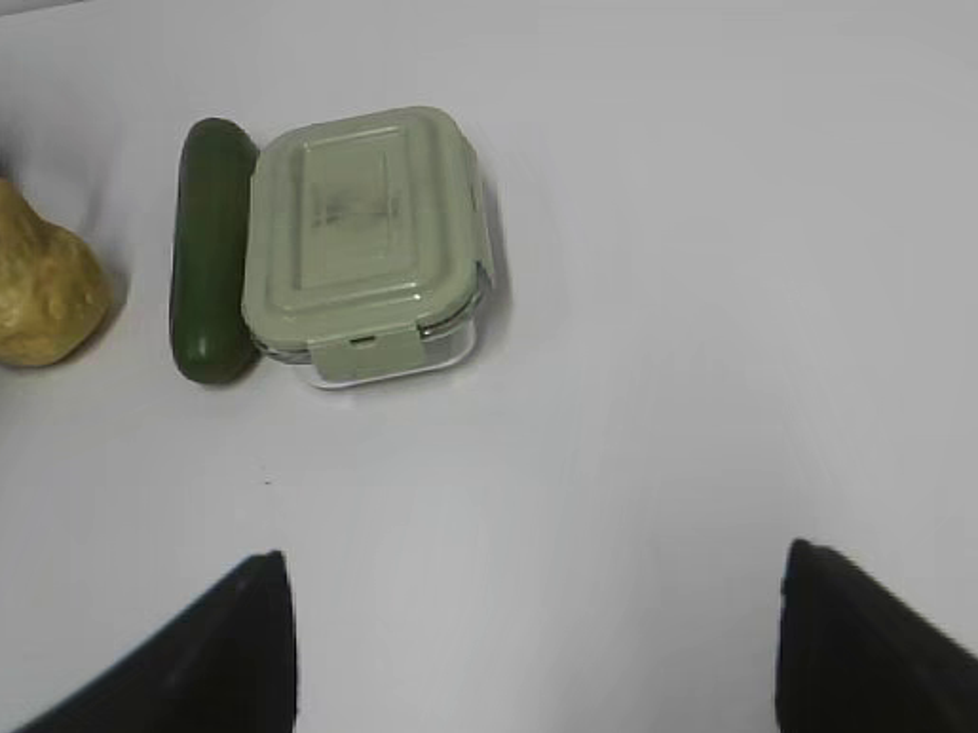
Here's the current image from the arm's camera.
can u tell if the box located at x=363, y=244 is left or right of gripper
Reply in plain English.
It's left for the box located at x=363, y=244.
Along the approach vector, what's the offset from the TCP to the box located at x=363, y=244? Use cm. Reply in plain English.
29.6 centimeters or so.
